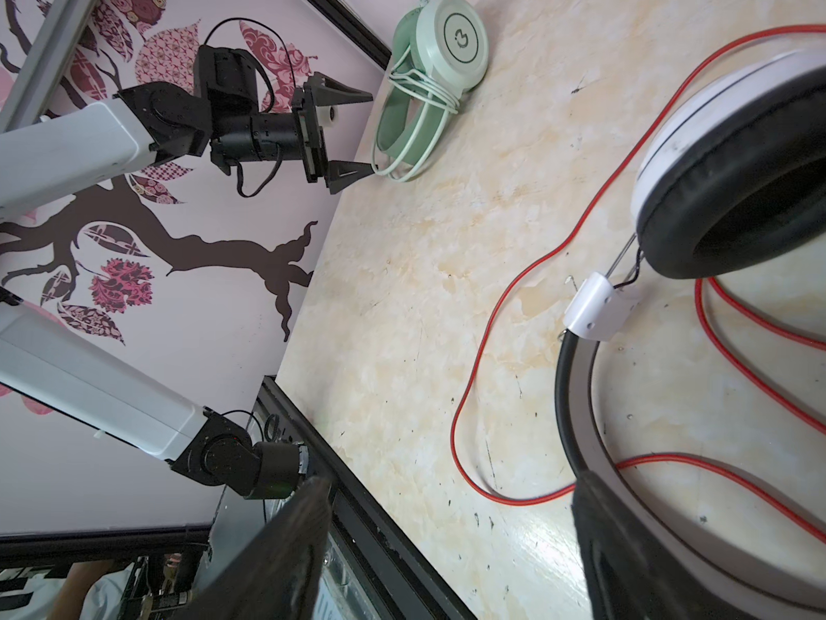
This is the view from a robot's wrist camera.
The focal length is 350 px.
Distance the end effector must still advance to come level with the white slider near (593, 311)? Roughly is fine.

10 cm from the fingertips.

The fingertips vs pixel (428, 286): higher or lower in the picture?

In the picture, the fingertips appear lower than pixel (428, 286).

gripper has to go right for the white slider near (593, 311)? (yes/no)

Yes

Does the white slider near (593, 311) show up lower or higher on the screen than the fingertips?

The white slider near (593, 311) is higher in the picture.

